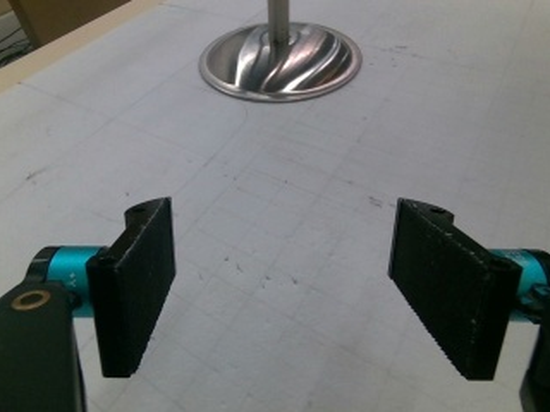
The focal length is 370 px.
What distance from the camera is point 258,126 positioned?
0.283 metres

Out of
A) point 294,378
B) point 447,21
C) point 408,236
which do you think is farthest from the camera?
point 447,21

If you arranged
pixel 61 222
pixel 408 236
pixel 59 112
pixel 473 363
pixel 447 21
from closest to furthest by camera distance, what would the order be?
pixel 473 363 < pixel 408 236 < pixel 61 222 < pixel 59 112 < pixel 447 21

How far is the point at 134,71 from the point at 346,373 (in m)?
0.314

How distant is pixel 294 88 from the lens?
0.307 m

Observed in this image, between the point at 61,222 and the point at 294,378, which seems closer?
the point at 294,378

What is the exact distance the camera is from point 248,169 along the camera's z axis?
252 millimetres

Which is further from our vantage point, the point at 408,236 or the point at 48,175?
the point at 48,175

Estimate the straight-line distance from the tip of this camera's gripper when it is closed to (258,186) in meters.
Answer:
0.130

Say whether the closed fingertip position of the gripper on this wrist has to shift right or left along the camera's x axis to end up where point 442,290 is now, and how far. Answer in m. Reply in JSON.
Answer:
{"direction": "right", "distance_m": 0.036}

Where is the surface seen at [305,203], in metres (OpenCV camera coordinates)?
(0.018, -0.002, 0.232)

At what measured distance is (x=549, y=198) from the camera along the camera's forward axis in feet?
0.763

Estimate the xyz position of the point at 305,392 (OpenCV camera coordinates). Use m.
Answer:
(0.013, 0.080, 0.160)

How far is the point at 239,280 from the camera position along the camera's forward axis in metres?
0.196

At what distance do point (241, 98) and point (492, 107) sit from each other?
19.3 centimetres

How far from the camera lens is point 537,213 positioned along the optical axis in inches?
8.85

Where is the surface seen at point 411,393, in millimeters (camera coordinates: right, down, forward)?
(57, 79, 160)

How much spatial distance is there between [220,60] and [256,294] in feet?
0.773

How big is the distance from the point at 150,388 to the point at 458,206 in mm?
194

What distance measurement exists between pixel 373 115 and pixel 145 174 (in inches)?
6.87

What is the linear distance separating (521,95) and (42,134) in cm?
37.8

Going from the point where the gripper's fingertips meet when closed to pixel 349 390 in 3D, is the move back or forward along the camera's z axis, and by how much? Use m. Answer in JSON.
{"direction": "forward", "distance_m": 0.047}

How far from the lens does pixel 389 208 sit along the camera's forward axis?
0.749 feet

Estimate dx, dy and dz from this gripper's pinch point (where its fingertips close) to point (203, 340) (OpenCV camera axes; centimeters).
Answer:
(-3.5, 5.6, 6.1)

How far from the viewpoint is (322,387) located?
6.37 inches

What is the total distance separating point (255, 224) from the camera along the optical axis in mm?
221
